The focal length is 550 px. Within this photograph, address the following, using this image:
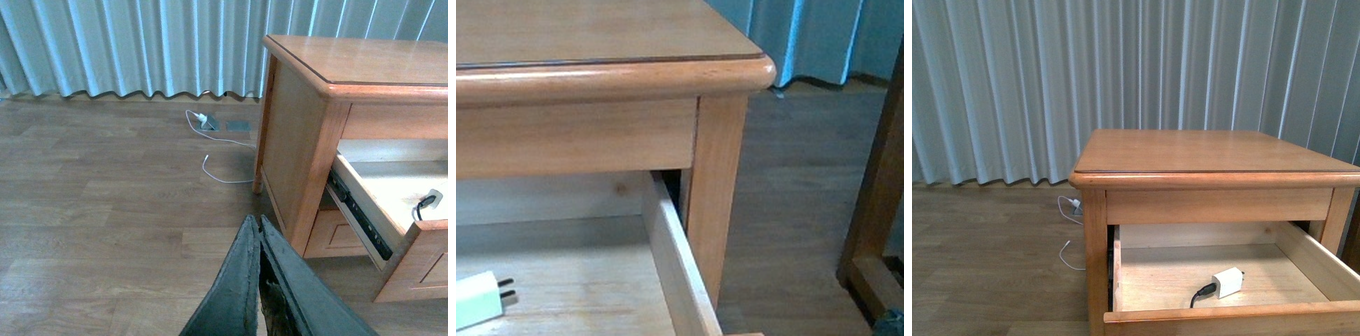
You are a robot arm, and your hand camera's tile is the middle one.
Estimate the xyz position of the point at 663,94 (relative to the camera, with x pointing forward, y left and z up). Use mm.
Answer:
(400, 12, 52)

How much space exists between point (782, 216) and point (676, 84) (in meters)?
0.833

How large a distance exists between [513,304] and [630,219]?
158 millimetres

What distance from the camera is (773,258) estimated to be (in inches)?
41.28

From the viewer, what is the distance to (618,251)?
0.513 meters

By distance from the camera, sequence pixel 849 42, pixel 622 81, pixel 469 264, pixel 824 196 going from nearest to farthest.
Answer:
pixel 622 81 → pixel 469 264 → pixel 824 196 → pixel 849 42

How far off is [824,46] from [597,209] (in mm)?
1451

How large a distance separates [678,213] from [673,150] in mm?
73

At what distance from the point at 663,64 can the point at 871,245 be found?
0.694m

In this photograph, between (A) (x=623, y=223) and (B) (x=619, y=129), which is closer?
(B) (x=619, y=129)

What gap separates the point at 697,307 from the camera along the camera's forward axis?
36.4cm

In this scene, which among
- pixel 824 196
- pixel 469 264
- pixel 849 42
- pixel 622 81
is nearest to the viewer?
pixel 622 81

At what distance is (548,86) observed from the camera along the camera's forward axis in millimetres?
372

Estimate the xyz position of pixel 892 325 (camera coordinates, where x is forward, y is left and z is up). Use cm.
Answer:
(9.9, -3.6, -2.7)

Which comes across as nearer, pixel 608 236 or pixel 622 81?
pixel 622 81

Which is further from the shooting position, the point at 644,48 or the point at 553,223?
the point at 553,223

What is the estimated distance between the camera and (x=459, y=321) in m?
0.412

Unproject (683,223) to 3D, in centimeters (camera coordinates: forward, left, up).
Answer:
(47.8, -0.2, -4.8)

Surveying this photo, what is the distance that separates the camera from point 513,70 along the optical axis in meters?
0.368

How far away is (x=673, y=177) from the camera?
0.490m

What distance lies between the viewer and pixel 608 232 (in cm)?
53.5

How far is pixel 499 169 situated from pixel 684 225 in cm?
16.6

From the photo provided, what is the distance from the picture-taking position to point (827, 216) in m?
1.200
